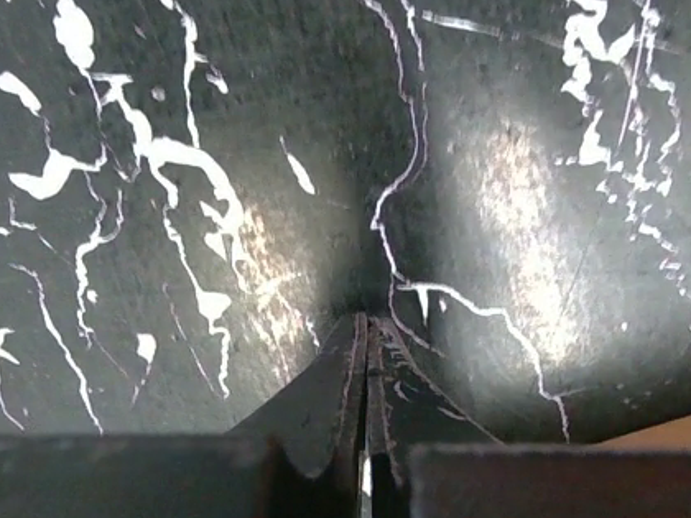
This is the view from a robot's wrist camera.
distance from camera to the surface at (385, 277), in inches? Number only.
6.1
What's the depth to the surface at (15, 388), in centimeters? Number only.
17.1
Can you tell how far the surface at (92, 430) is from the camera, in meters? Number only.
0.172
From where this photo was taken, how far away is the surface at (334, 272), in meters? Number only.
0.156
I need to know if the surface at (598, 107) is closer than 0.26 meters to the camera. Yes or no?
Yes
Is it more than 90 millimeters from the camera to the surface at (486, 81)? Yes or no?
Yes
